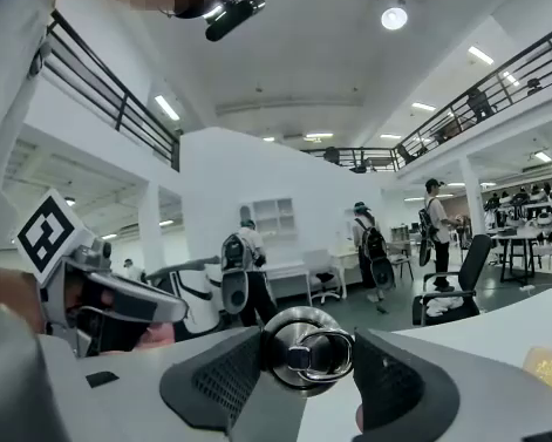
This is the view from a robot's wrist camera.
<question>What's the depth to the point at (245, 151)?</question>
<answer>Around 10.9 feet.</answer>
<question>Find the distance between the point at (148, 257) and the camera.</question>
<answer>About 8.0 feet.</answer>
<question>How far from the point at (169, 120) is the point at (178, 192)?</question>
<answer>About 5.8 feet apart.</answer>
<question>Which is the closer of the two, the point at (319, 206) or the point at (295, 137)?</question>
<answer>The nearer one is the point at (319, 206).</answer>
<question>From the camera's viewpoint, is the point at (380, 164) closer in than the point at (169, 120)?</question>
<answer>No.</answer>
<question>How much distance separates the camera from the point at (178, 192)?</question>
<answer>About 10.4 feet.</answer>
